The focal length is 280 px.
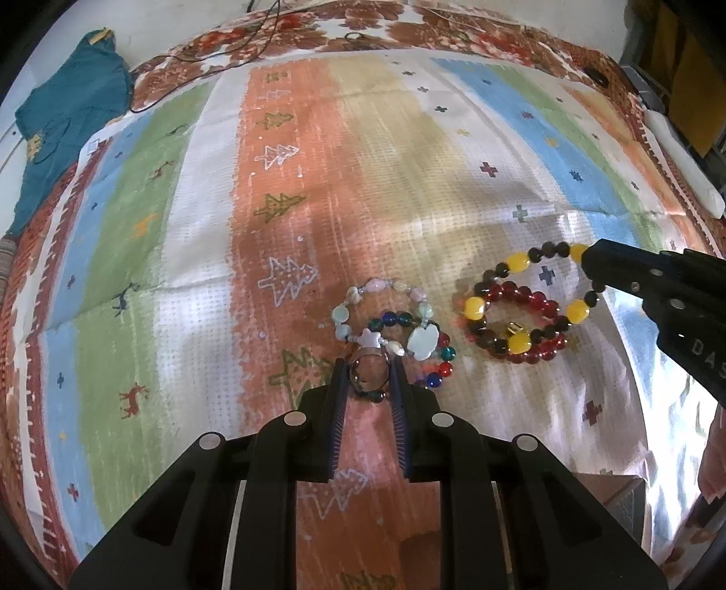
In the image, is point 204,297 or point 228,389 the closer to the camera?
point 228,389

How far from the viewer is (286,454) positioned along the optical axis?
6.3cm

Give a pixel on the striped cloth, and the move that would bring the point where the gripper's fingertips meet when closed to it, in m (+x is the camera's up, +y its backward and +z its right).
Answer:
(407, 149), offset (0.174, -0.101, 0.037)

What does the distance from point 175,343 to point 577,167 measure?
45.1cm

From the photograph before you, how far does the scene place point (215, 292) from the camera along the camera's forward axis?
17.5cm

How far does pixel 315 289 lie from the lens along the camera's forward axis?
18.1 cm

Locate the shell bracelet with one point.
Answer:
[386, 318]

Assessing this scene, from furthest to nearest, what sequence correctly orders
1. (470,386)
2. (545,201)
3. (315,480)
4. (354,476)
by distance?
(545,201), (470,386), (354,476), (315,480)

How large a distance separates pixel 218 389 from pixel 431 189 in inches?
8.41

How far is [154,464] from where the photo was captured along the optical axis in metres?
0.123

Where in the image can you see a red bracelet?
(535,318)

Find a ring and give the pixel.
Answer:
[369, 372]

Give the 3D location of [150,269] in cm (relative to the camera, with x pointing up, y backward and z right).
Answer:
(2.5, -17.7, -17.8)

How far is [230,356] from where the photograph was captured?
0.159 m

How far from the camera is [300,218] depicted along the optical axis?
200 millimetres

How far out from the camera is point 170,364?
5.98 inches

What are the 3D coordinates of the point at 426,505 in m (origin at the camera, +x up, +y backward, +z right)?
(-0.123, -0.130, 0.035)

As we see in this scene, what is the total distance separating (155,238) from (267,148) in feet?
0.444

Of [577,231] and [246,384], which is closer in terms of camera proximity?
[246,384]

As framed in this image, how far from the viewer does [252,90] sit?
0.281m

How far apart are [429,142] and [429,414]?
0.247m
